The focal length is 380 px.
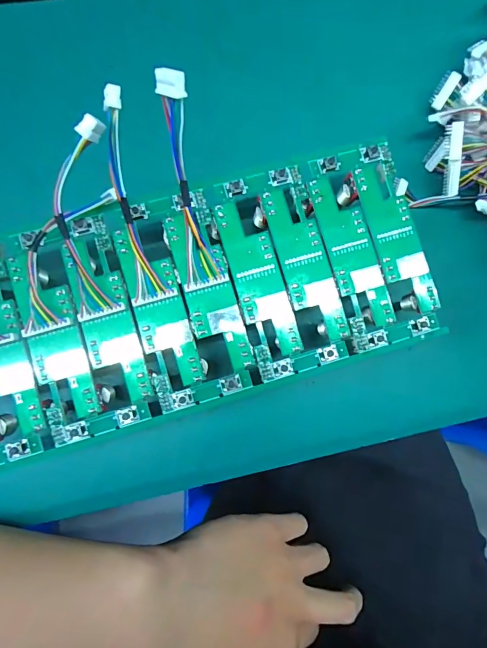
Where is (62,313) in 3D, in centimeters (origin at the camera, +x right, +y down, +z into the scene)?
(-8.5, -0.5, 17.8)

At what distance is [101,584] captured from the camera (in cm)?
20.0

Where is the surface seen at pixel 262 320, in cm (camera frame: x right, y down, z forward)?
(1.0, -0.2, 19.0)

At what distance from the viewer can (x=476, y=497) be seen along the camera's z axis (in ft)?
3.327

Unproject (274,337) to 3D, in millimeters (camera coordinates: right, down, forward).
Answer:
(15, 7, 190)

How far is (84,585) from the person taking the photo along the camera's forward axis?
197mm

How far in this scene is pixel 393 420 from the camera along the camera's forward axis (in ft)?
0.764

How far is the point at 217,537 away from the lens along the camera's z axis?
0.783 ft

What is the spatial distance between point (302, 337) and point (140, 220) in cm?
9.9

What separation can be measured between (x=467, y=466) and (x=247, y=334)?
43.02 inches

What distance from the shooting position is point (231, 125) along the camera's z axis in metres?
0.230

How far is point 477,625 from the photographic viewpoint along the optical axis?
0.300 metres

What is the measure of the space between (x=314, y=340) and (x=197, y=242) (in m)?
0.075

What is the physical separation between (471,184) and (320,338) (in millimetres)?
144

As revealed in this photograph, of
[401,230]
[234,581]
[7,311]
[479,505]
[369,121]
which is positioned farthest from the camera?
[479,505]

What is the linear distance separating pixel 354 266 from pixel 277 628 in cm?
22.1

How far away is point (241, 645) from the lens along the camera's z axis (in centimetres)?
22.6

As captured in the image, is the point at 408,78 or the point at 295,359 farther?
the point at 408,78

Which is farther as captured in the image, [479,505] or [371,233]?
[479,505]

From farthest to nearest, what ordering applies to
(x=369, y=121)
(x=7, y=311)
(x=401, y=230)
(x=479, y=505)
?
(x=479, y=505), (x=369, y=121), (x=401, y=230), (x=7, y=311)

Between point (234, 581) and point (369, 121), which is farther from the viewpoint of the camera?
point (369, 121)

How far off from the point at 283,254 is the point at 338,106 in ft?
0.441

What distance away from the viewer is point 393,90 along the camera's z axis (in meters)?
0.257
